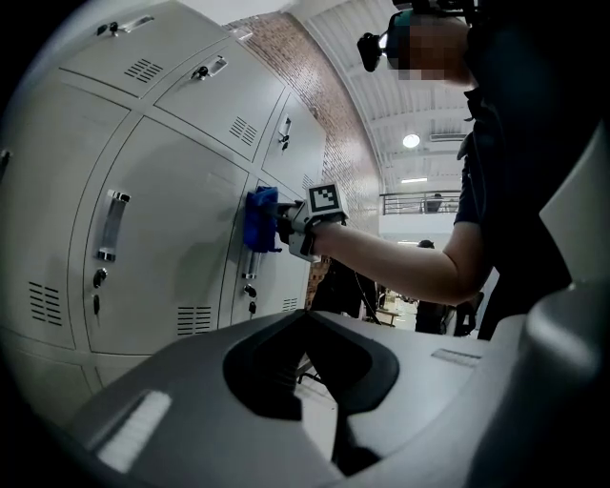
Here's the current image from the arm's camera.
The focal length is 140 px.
(1) Tell me how far into the scene point column 263, row 279 sits, measured from the camera. Use mm. Reply in plain English.
Solution: Maybe 368 millimeters.
(2) Which has more distance from the camera: point column 219, row 177 or point column 423, row 137? Reply in plain English.
Solution: Point column 423, row 137 is more distant.
(3) What distance separates point column 219, row 177 from point column 263, row 279 (mm)? Reply in plain English.
Solution: The distance is about 268 millimeters.
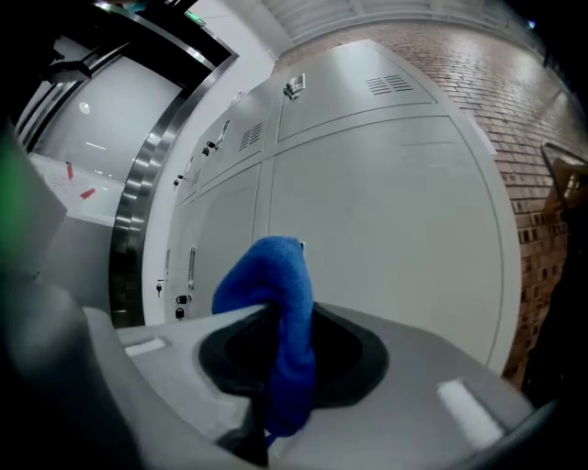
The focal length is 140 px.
(4) Tell me how far into the scene point column 262, row 157 sits, measured from the camera. Use mm. Reply in plain English.
Solution: Maybe 230 millimeters.
(5) Which has more distance from the camera: point column 231, row 251 or point column 204, row 146? Reply in plain English.
Solution: Point column 204, row 146 is more distant.
(6) What distance separates point column 204, row 146 from point column 421, row 198 (mm)? Reply in plain English.
Solution: The distance is about 714 millimeters.
